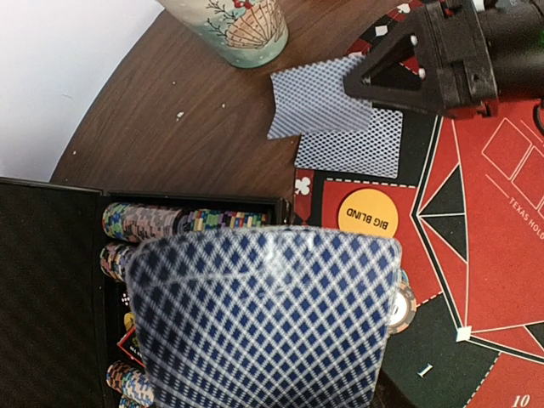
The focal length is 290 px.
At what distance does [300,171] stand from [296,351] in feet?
0.64

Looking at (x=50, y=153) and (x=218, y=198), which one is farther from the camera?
(x=50, y=153)

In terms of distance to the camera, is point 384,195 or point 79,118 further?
point 79,118

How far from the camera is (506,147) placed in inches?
7.44

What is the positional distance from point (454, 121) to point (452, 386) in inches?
9.09

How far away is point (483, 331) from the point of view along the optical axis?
18.6 cm

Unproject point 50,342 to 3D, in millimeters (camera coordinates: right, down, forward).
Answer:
(-270, 154, 237)

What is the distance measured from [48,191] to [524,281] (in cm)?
47.4

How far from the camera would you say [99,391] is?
0.874 ft

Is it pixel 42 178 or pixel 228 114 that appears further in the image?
pixel 42 178

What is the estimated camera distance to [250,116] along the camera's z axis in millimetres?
264

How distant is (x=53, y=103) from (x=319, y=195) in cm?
40.2

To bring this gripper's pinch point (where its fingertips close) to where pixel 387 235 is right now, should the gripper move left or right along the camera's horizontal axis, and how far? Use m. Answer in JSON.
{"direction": "right", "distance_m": 0.084}

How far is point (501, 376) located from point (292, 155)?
283 mm

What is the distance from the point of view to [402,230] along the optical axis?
8.44 inches

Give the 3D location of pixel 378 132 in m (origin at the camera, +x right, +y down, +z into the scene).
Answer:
(0.082, -0.066, 0.222)

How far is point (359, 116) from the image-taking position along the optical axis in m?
0.21

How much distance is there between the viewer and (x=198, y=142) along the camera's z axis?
0.28 meters

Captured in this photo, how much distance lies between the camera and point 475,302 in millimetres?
191

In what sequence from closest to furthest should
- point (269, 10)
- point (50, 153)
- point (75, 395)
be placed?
1. point (269, 10)
2. point (75, 395)
3. point (50, 153)

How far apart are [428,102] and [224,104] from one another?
0.662ft

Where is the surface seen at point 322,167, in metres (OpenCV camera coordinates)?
(0.035, -0.037, 0.230)

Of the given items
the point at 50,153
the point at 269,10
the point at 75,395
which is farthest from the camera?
the point at 50,153

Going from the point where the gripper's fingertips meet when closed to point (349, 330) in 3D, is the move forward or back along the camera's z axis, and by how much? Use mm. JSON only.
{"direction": "back", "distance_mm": 35}

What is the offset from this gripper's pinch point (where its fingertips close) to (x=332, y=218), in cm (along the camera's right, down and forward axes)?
(4.2, -4.7, 13.9)

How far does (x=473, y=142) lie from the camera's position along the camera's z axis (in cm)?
19.9

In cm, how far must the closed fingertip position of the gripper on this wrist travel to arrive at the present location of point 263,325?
4.7
